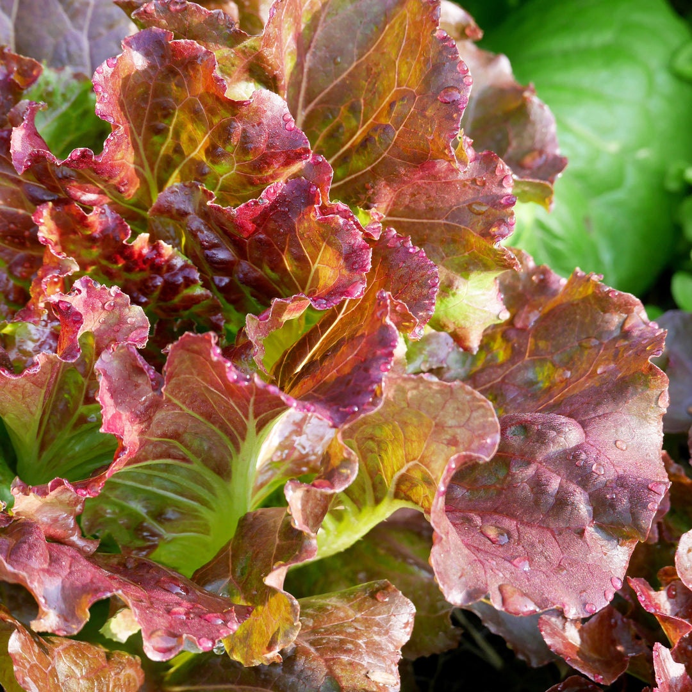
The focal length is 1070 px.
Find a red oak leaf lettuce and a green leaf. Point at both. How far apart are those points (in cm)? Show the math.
Red oak leaf lettuce: at (559, 451), depth ≈ 37.4 cm
Green leaf: at (181, 451), depth ≈ 37.1 cm
Gap across the image ≈ 13.2 cm
Depth gap = 37.4 − 37.1 = 0.3 cm
Total distance = √(gap across the image² + depth gap²) = √(13.2² + 0.3²) = 13.2 cm
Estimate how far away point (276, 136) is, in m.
0.373
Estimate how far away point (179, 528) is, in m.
0.397
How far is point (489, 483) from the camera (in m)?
0.380
